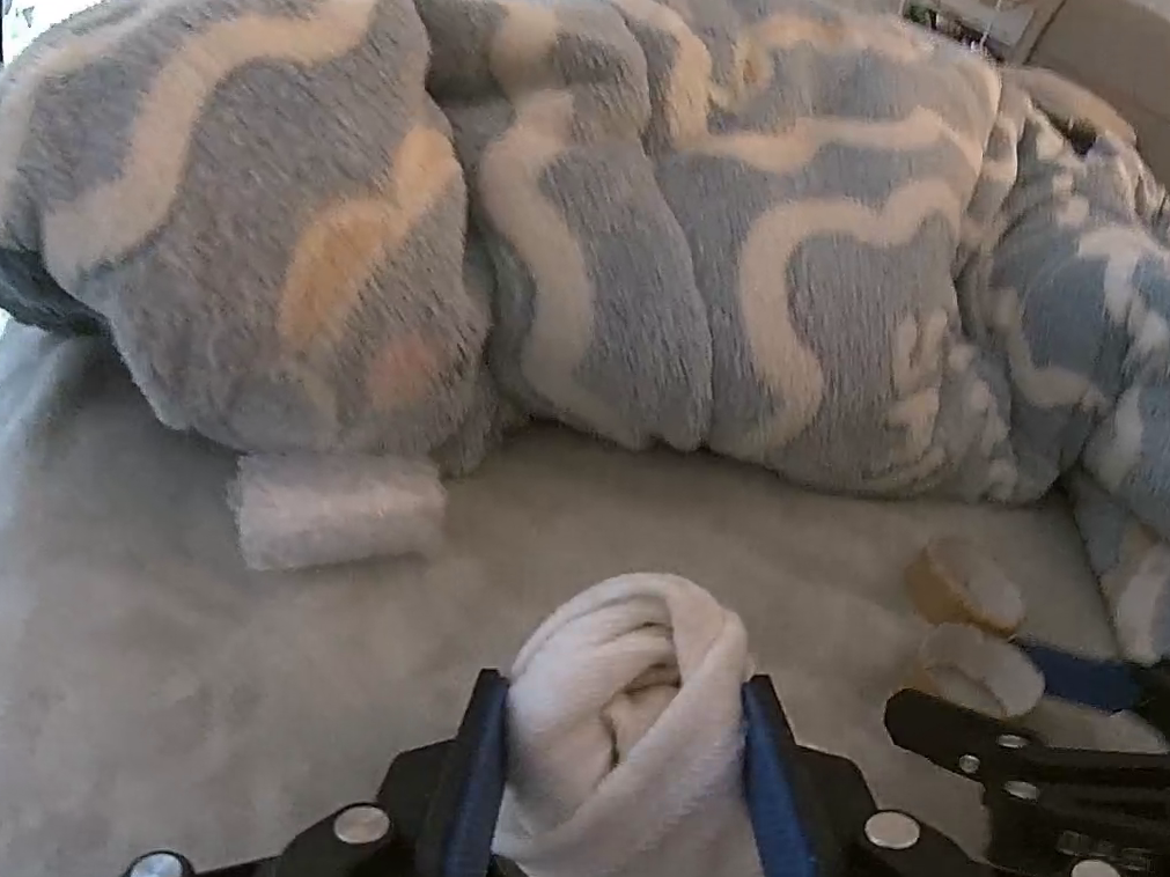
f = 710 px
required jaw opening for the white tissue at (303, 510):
30 mm
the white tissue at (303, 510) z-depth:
181 mm
